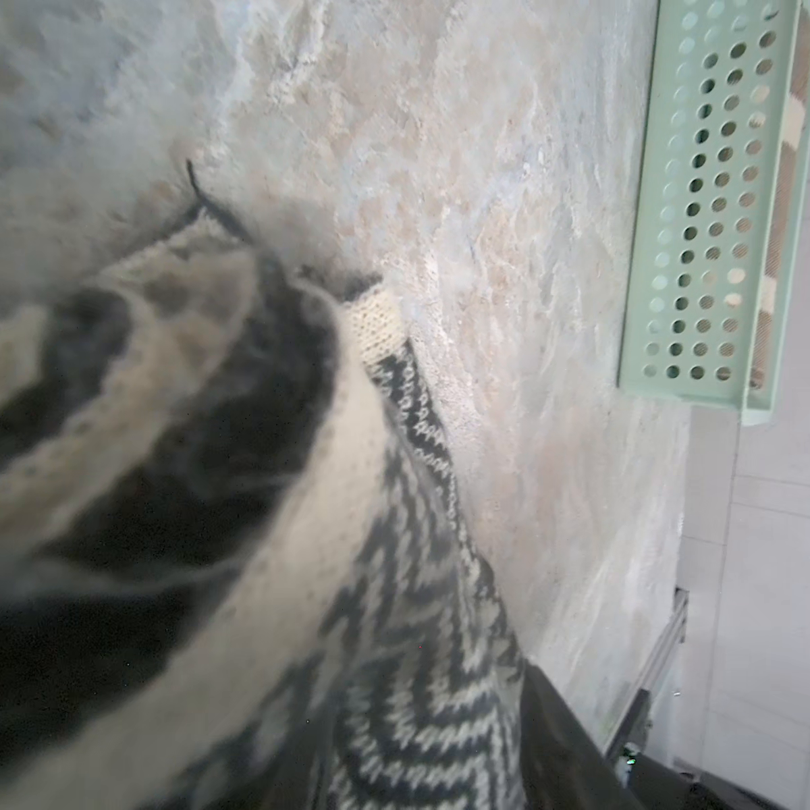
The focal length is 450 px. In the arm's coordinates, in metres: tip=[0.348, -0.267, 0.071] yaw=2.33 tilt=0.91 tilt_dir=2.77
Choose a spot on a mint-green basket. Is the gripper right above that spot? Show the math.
Mint-green basket: pixel (736, 52)
Where the gripper would land: (276, 582)
Offset right in the picture ~ 0.298 m
Offset up in the picture ~ 0.243 m
Picture right, in the arm's axes = (cos(yaw), sin(yaw)) = (cos(2.33), sin(2.33)) = (-0.688, 0.725)
Picture up, in the arm's axes = (-sin(yaw), cos(yaw)) = (-0.725, -0.688)
Move = offset right * picture right + offset up * picture up = 0.298 * (-0.688, 0.725) + 0.243 * (-0.725, -0.688) = (-0.381, 0.049) m
New position = tip + move = (0.348, -0.267) + (-0.381, 0.049) = (-0.033, -0.218) m
Length of the move = sqrt((-0.381)**2 + 0.049**2) = 0.384 m
Lined up (within 0.02 m)? 0.384 >= 0.02, so no
